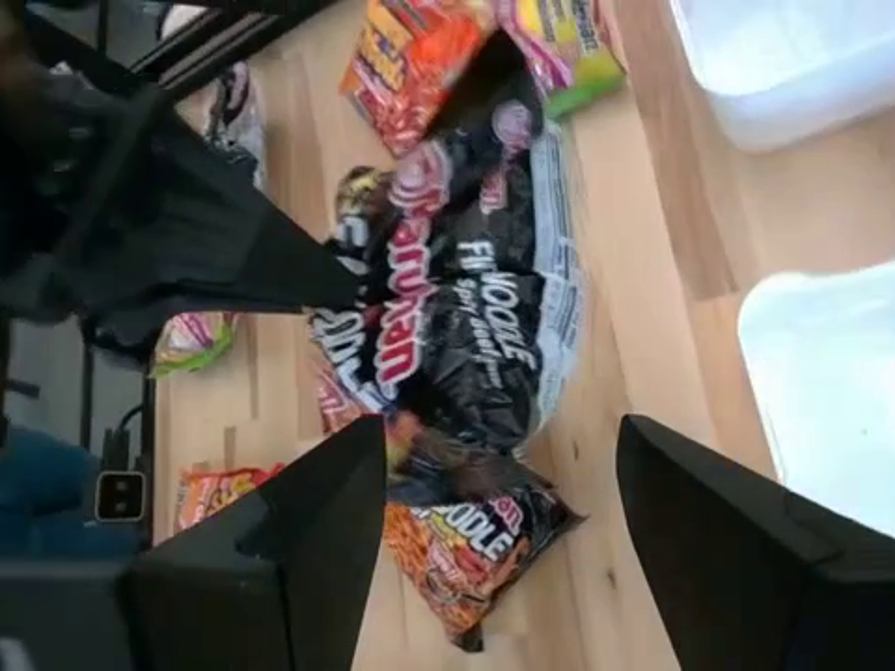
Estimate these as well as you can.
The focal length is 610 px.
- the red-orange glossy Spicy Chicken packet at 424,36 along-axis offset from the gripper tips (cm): 38
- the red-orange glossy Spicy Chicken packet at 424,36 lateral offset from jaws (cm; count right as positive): -3
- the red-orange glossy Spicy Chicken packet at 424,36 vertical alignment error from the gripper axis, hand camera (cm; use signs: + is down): -11
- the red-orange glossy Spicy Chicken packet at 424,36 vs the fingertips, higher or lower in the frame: higher
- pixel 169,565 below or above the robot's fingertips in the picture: below
